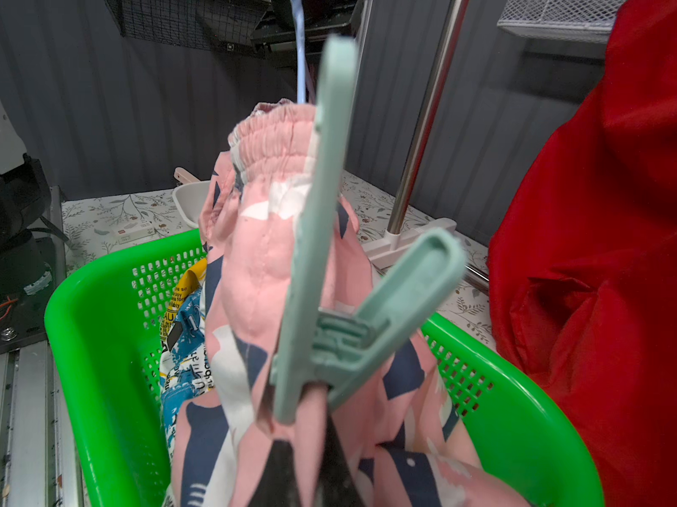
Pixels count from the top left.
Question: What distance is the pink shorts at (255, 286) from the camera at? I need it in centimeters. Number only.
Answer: 9.1

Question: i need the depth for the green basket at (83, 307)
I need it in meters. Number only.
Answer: 0.218

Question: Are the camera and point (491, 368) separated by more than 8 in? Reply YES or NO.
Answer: YES

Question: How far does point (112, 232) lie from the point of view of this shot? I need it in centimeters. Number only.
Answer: 42.9

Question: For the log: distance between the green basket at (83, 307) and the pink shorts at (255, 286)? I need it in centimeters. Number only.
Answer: 22.9

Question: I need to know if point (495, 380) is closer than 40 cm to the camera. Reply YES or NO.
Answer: YES

